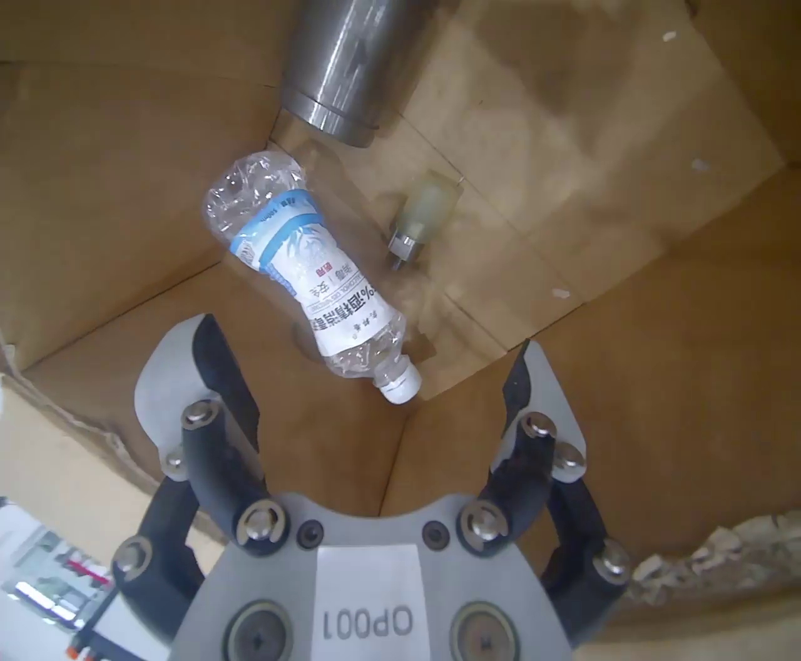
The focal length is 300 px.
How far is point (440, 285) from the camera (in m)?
0.213
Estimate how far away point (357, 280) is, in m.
0.176
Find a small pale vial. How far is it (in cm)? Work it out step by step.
Pixel: (427, 209)
Edges: (394, 267), (445, 176)
Size in pixels = √((445 - 394)² + (267 - 176)²) = 104 px
Physical size ≈ 6.4 cm
Distance = focal length × physical size / size in pixels = 300 × 6.4 / 104 = 18.5 cm
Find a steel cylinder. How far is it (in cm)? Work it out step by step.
Pixel: (350, 64)
Edges: (295, 27), (396, 74)
Size in pixels = √((396 - 295)² + (74 - 27)²) = 111 px
Physical size ≈ 4.7 cm
Distance = focal length × physical size / size in pixels = 300 × 4.7 / 111 = 12.7 cm
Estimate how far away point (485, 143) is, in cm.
16.0
